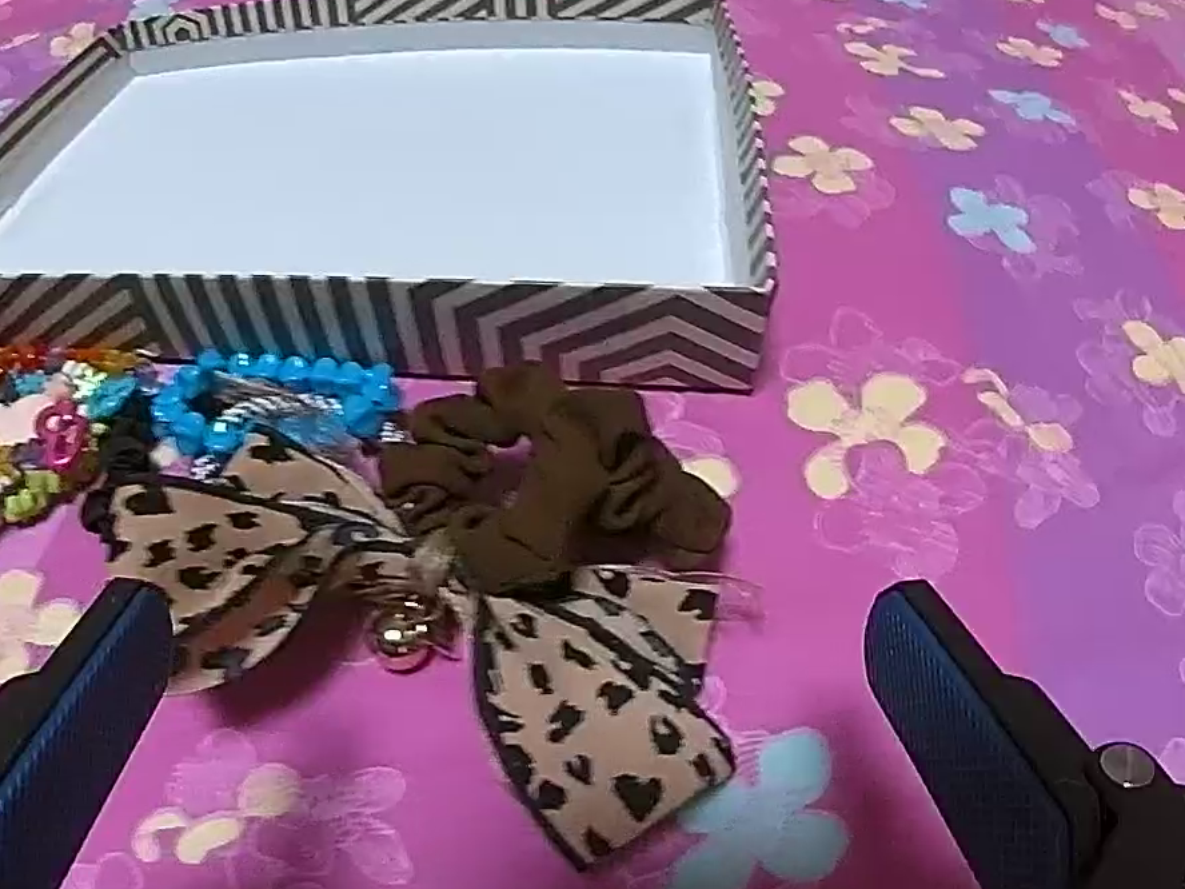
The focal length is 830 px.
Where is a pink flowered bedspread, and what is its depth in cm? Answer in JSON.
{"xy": [1133, 349], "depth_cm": 22.0}
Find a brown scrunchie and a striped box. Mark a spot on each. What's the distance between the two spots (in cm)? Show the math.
Brown scrunchie: pixel (599, 475), depth ≈ 15.7 cm
Striped box: pixel (650, 337), depth ≈ 21.3 cm
Gap across the image ≈ 3.4 cm
Depth gap = 21.3 - 15.7 = 5.6 cm
Distance = √(gap across the image² + depth gap²) = √(3.4² + 5.6²) = 6.6 cm
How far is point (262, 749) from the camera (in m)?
0.161
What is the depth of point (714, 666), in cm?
16.8
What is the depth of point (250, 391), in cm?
22.3
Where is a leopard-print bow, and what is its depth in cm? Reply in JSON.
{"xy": [583, 674], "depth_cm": 14.4}
